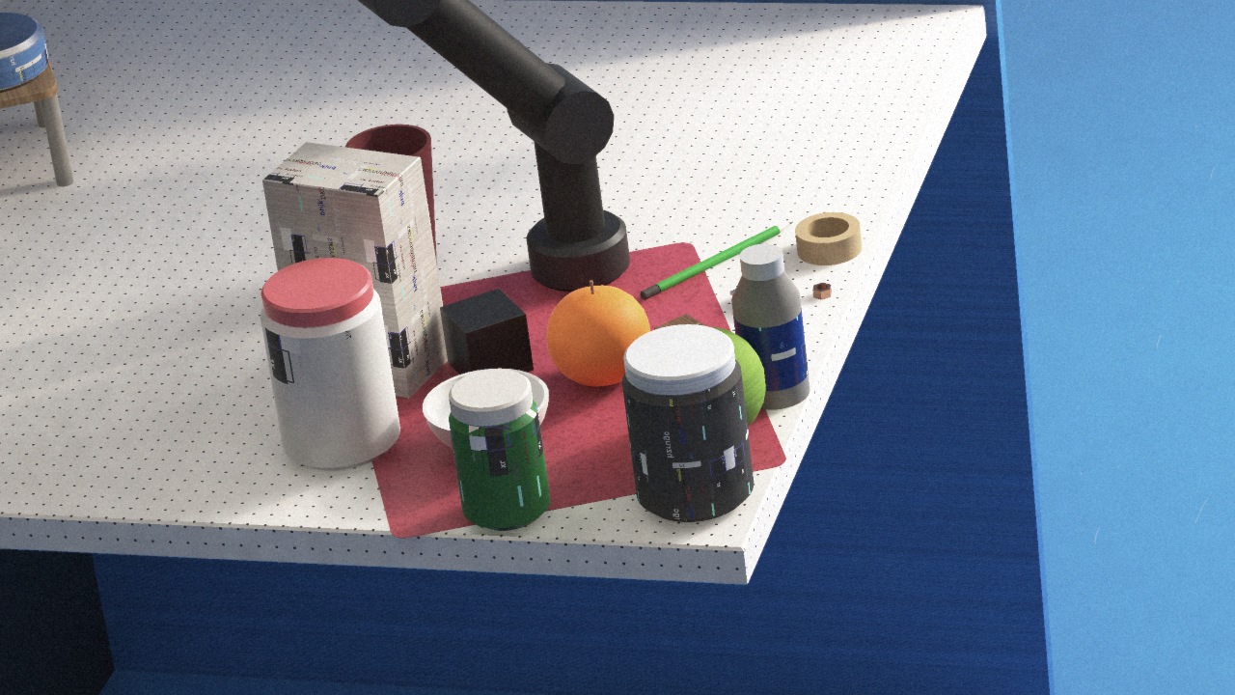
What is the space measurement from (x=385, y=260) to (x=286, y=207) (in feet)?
0.27

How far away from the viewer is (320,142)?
3.55 metres

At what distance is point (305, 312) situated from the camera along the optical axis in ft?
9.94

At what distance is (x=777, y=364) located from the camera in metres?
3.08

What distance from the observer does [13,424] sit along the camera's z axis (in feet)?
10.51

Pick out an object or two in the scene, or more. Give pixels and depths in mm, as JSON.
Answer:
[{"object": "bottle", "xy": [772, 324], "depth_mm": 3065}]

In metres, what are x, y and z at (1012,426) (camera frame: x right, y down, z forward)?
(0.342, 0.068, 3.834)

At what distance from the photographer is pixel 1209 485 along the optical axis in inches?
169.40

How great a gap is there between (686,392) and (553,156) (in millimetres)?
372

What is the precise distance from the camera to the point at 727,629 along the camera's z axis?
4022 mm

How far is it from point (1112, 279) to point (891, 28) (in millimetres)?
1123

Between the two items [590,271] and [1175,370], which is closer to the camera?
[590,271]

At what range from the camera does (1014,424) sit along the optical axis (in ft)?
12.57

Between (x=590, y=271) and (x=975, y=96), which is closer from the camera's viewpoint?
(x=590, y=271)

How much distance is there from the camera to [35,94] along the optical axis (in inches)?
137.25

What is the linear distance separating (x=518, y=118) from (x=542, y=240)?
0.321 ft

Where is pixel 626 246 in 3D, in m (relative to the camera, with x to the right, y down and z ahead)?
(0.007, -0.075, 3.293)
